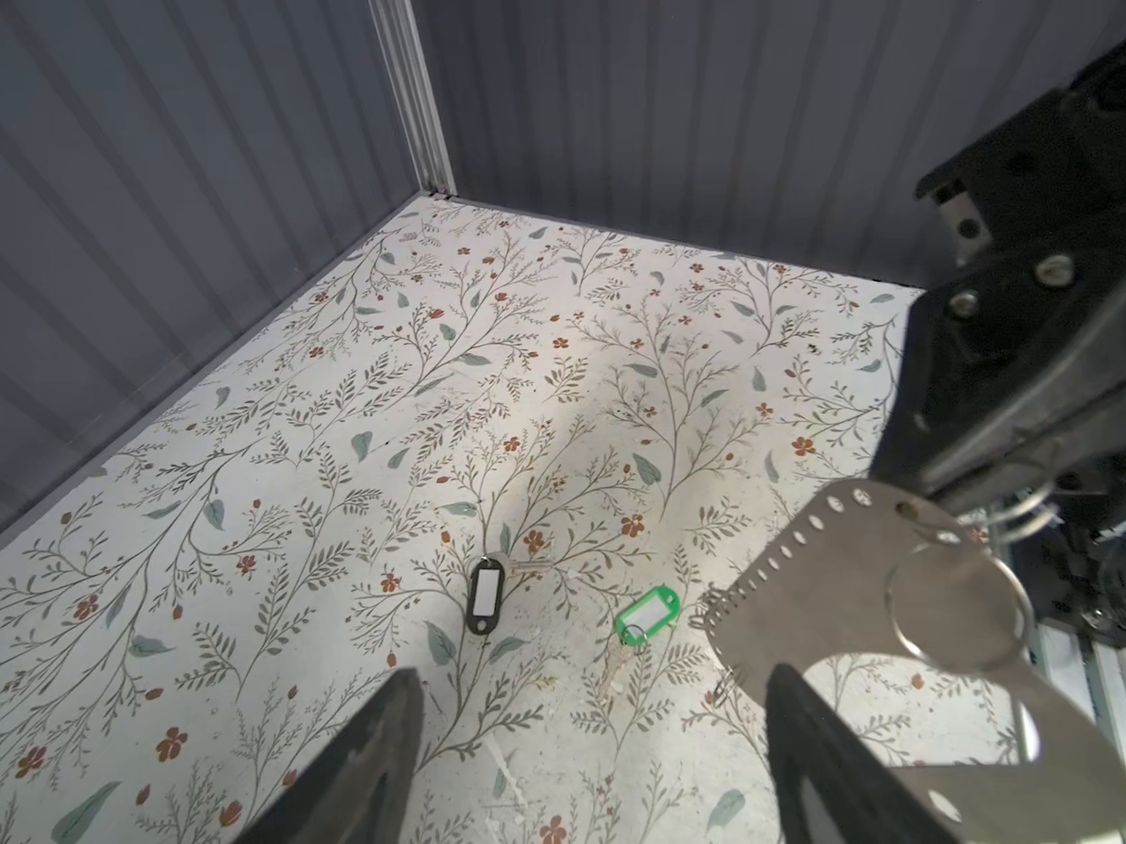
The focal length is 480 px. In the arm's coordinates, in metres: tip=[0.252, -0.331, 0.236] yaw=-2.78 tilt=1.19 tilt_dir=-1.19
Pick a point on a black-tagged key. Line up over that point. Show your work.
Black-tagged key: pixel (486, 600)
Going straight down, the gripper lands at: (612, 809)
Error right in the picture: about -0.082 m
Error up in the picture: about 0.110 m
Picture right, in the arm's axes = (cos(yaw), sin(yaw)) = (cos(-2.78), sin(-2.78)) = (-0.935, -0.354)
Picture up, in the arm's axes = (-sin(yaw), cos(yaw)) = (0.354, -0.935)
Move = error right * picture right + error up * picture up = -0.082 * (-0.935, -0.354) + 0.110 * (0.354, -0.935) = (0.116, -0.074) m
Target = tip + move = (0.252, -0.331) + (0.116, -0.074) = (0.368, -0.405) m
Length of the move = sqrt(0.116^2 + (-0.074)^2) = 0.138 m
Lined up to begin with (within 0.02 m)? 0.138 >= 0.02, so no
